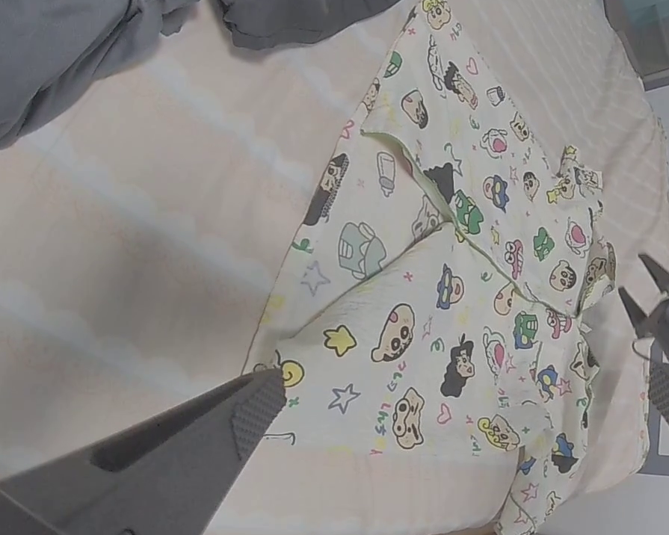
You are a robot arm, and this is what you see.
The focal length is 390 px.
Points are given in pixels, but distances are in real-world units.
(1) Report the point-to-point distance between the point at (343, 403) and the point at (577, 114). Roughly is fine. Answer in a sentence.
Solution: Taking depth into account, the point at (343, 403) and the point at (577, 114) are 72 centimeters apart.
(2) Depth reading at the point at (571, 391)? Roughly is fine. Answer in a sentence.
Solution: Measured from the camera, the point at (571, 391) is 45 centimeters away.
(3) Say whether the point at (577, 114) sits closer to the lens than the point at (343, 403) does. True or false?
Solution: false
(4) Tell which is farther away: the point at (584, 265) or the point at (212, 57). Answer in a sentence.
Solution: Looking at the point at (584, 265) and the point at (212, 57), the one further back is the point at (584, 265).
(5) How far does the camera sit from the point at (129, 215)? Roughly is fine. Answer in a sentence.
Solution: The distance from the camera to the point at (129, 215) is 22 centimeters.
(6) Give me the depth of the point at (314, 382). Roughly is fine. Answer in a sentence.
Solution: In this image, the depth of the point at (314, 382) is roughly 25 centimeters.
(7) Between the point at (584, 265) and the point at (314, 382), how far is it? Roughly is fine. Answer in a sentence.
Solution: As the crow flies, the point at (314, 382) to the point at (584, 265) is 45 centimeters.
